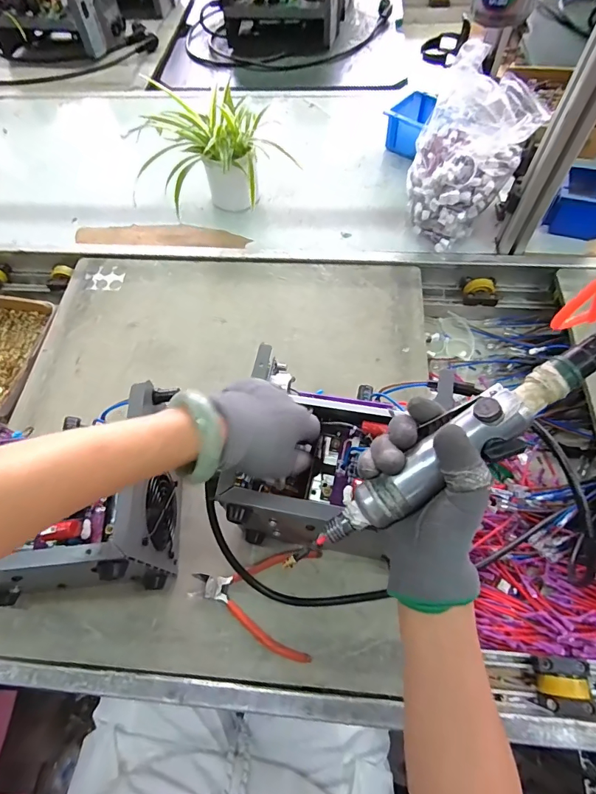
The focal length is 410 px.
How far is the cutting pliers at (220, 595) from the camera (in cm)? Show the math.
Opposite edges: (193, 574), (310, 662)
Real size across the line of sight ~ 16.3 cm
Size in pixels = sqrt((310 - 193)**2 + (662 - 574)**2) = 146 px
Distance = focal length * real size / size in pixels = 410 * 16.3 / 146 = 45.8 cm
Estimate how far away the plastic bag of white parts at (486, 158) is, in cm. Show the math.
Opposite edges: (513, 74), (412, 226)
Real size across the line of sight ~ 28.7 cm
Size in pixels = sqrt((513 - 412)**2 + (226 - 74)**2) = 182 px
Distance = focal length * real size / size in pixels = 410 * 28.7 / 182 = 64.7 cm
